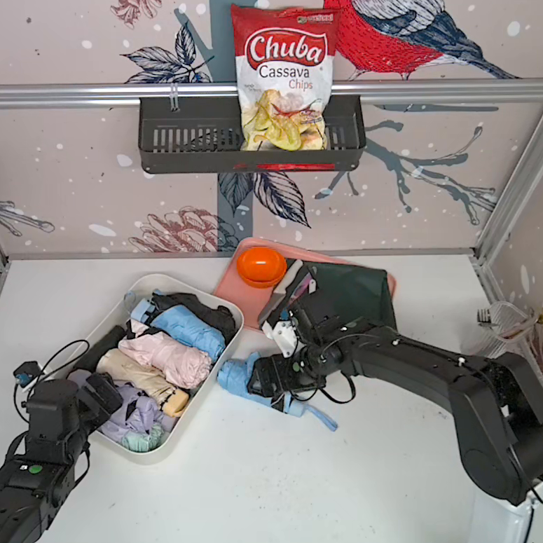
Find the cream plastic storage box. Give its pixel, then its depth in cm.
(151, 282), 108.3 cm
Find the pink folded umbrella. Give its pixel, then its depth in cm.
(186, 366), 90.2 cm
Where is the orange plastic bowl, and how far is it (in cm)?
(258, 267), 115.1 cm
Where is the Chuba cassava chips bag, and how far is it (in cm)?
(286, 57), 82.9 cm
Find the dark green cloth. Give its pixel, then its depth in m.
(361, 298), 1.133 m
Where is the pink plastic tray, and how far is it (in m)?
(244, 298), 1.152 m
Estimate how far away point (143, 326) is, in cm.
96.9
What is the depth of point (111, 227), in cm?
122.9
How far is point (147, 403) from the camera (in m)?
0.85
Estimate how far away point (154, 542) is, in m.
0.84
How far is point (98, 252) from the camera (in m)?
1.27
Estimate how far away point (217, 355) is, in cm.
95.3
